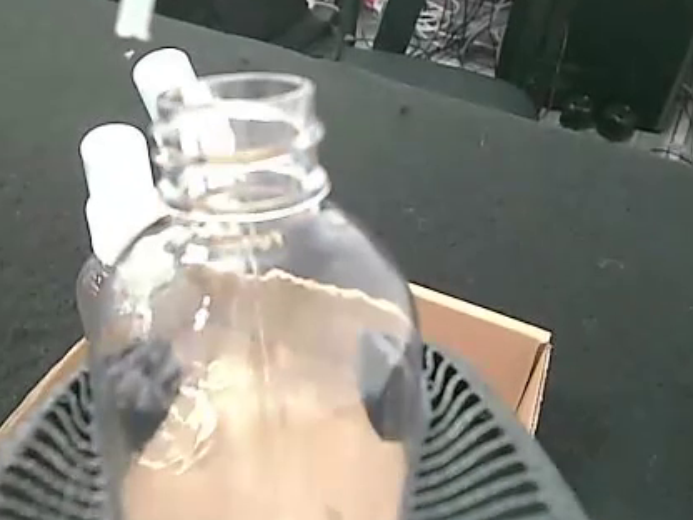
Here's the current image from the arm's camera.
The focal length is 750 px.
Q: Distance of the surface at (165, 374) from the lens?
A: 0.096 metres
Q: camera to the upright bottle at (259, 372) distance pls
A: 0.096 metres
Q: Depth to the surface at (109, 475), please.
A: 0.099 metres
